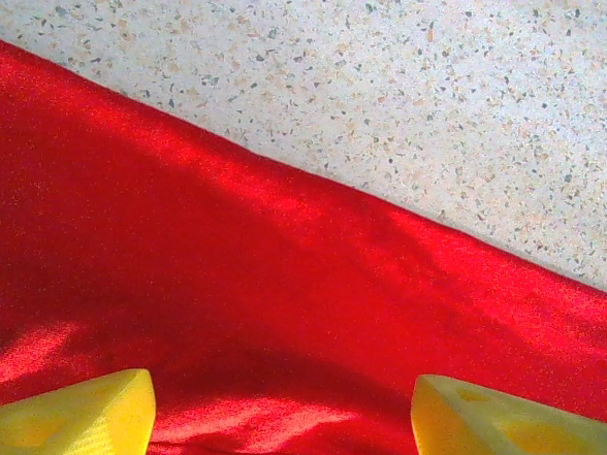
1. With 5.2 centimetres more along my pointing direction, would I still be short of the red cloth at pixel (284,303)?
Yes.
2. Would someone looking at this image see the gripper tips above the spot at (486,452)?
Yes.
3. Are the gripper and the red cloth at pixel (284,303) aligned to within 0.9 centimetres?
No.
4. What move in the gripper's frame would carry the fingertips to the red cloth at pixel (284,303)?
Right: 0.1 centimetres, down: 2.2 centimetres, forward: 6.8 centimetres.
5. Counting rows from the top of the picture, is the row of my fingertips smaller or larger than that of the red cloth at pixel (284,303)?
Larger.
